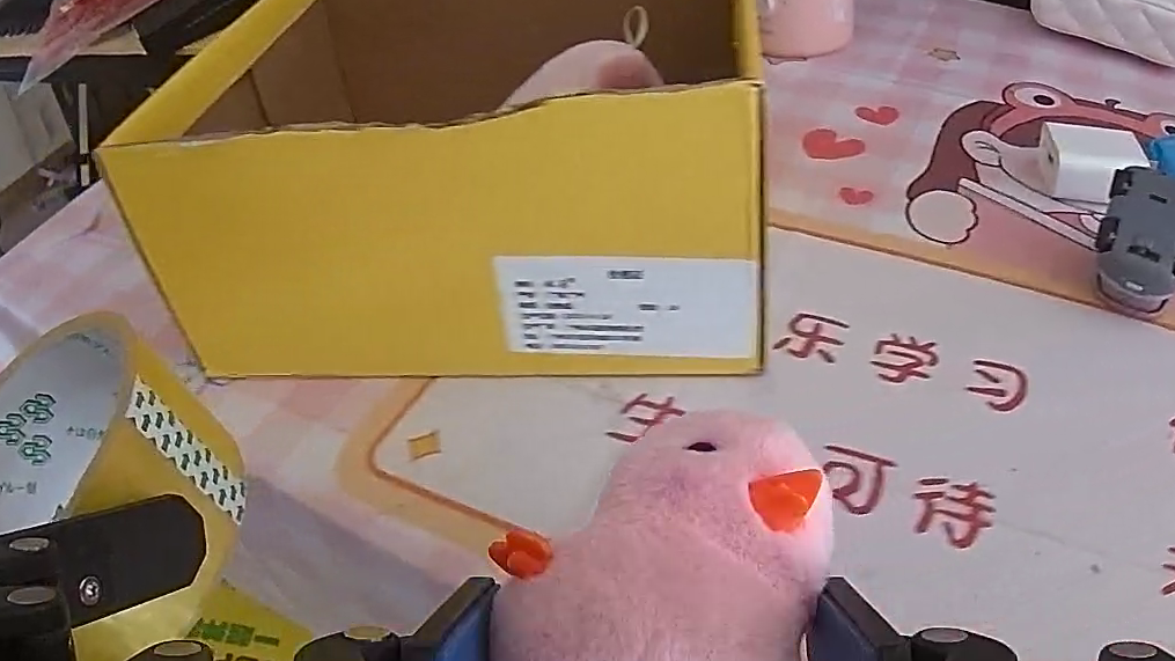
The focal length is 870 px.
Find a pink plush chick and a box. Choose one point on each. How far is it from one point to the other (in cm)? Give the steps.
Pink plush chick: pixel (646, 637), depth ≈ 11.6 cm
Box: pixel (331, 198), depth ≈ 26.8 cm
Offset across the image ≈ 14.4 cm
Depth offset = 26.8 - 11.6 = 15.2 cm
Straight-line distance = sqrt(offset across the image^2 + depth offset^2) = sqrt(14.4^2 + 15.2^2) = 20.9 cm
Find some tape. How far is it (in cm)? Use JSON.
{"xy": [80, 402], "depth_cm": 17.8}
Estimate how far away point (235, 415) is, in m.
0.32
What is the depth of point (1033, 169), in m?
0.41
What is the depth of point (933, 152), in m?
0.42
